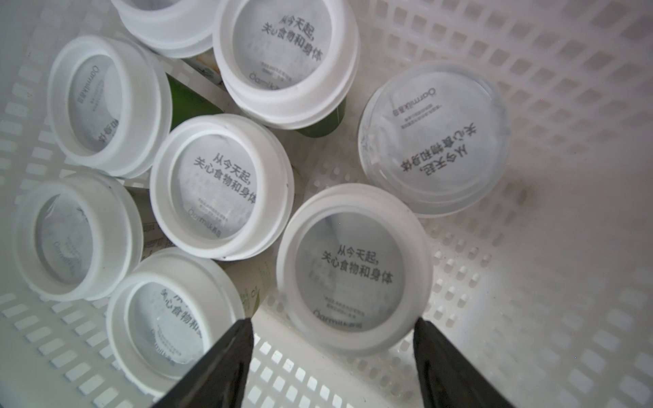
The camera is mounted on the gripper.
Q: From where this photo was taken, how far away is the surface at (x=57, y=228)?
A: about 137mm
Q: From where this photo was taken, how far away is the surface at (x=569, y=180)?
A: about 141mm
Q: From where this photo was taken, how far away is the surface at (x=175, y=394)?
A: about 61mm
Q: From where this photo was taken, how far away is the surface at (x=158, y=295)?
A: about 120mm
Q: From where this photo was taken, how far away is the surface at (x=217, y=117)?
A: about 112mm
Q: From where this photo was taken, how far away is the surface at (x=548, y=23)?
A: about 92mm
